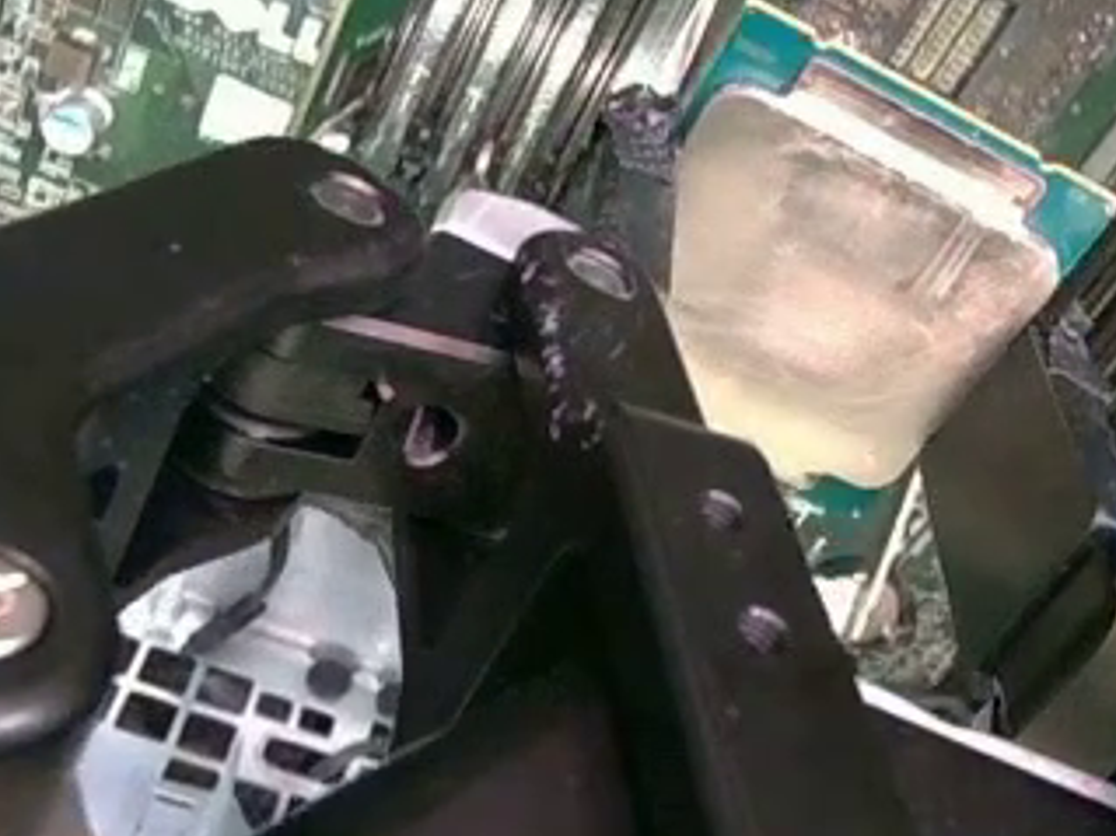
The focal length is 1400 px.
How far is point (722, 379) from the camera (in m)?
0.154
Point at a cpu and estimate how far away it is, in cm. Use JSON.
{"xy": [848, 292], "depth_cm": 14.7}
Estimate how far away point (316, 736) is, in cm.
31.6
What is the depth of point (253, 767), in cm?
30.1
